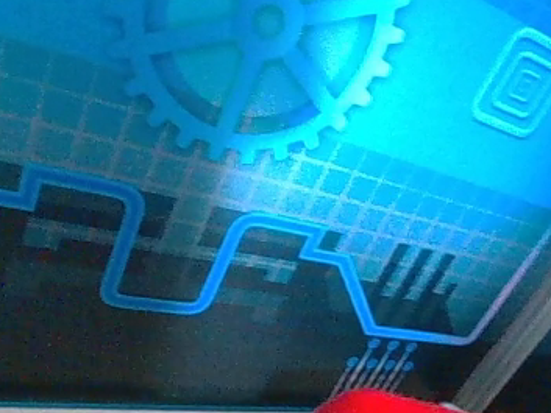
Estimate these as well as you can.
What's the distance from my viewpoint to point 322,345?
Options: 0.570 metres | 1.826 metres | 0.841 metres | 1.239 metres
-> 0.841 metres
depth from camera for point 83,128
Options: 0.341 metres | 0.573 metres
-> 0.573 metres
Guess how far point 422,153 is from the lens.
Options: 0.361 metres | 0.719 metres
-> 0.719 metres
